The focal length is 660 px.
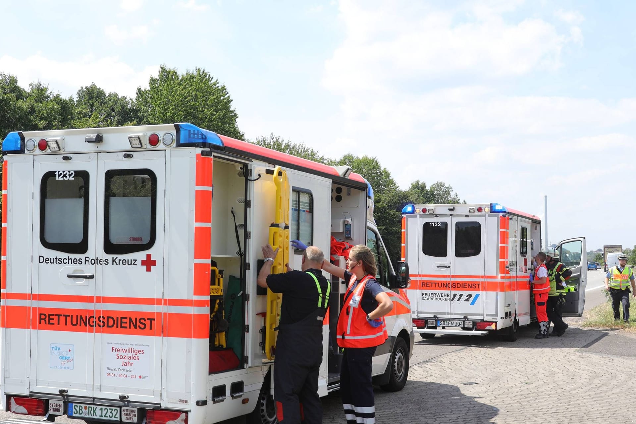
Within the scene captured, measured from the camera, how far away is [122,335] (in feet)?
17.0

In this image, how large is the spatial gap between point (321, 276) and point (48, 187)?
8.00 ft

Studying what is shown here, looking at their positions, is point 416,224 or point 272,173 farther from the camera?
point 416,224

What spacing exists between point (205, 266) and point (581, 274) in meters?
13.3

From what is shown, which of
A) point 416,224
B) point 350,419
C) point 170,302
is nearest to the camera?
point 170,302

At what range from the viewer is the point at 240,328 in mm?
5828

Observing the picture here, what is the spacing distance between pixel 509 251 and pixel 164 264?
10106 millimetres

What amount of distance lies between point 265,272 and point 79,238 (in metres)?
1.55

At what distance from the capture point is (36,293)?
5480mm

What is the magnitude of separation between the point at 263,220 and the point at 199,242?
888mm

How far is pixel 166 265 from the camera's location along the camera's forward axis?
5105mm

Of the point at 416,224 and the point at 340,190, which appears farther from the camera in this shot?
the point at 416,224

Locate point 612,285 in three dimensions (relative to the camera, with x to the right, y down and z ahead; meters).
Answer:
(7.20, 1.78, 16.20)

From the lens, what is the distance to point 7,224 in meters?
5.66

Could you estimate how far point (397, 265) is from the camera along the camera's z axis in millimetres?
7914

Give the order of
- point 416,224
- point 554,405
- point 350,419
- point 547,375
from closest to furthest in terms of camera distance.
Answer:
point 350,419 < point 554,405 < point 547,375 < point 416,224

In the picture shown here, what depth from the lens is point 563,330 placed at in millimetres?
15188

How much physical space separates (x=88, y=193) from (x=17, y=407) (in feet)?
6.10

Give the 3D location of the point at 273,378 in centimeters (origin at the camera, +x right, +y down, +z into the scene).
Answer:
(-40, 148, 590)

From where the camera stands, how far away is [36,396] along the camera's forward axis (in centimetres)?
539

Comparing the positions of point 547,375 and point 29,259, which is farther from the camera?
point 547,375

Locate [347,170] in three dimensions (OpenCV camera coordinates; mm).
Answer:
(326, -466, 7379)

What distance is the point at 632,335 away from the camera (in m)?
14.9
